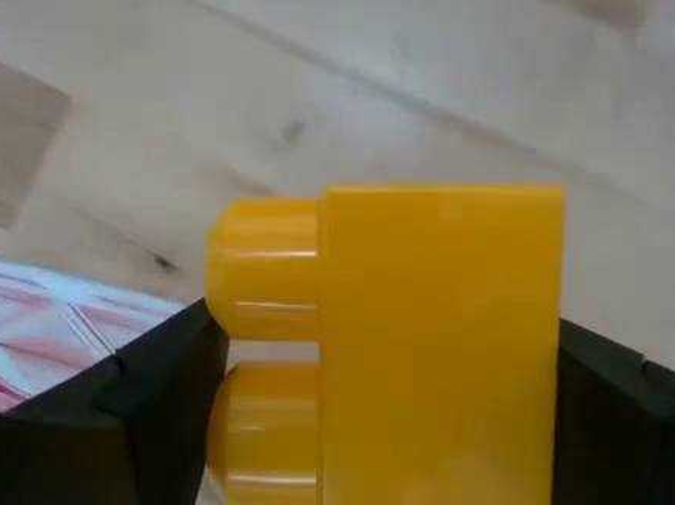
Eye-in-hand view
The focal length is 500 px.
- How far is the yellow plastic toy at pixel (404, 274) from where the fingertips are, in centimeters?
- 3.2 centimeters
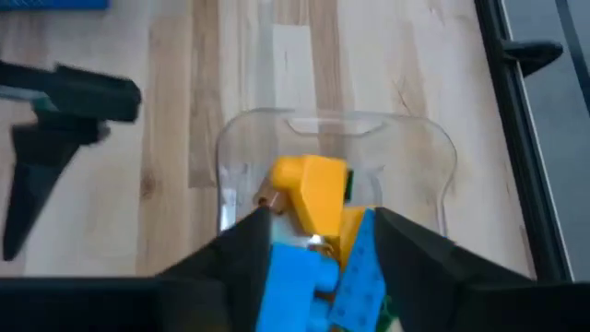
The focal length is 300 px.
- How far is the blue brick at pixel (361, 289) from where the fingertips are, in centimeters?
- 14.3 centimeters
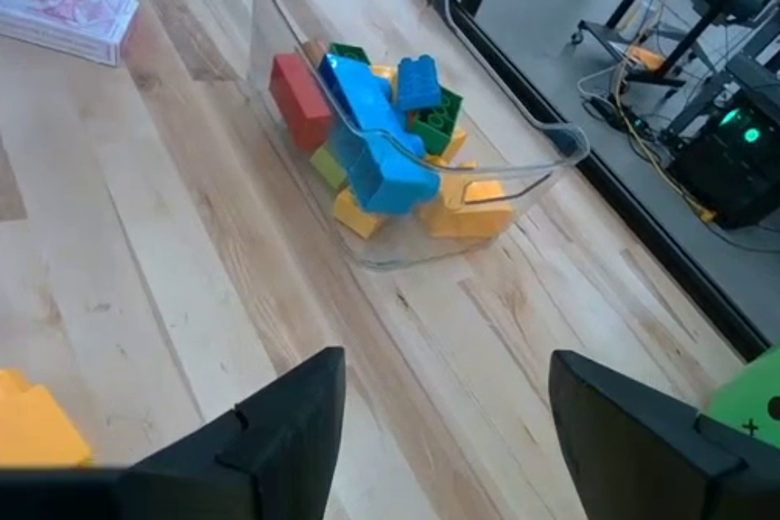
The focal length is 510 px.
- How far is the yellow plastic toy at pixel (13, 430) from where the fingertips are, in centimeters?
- 18.4 centimeters
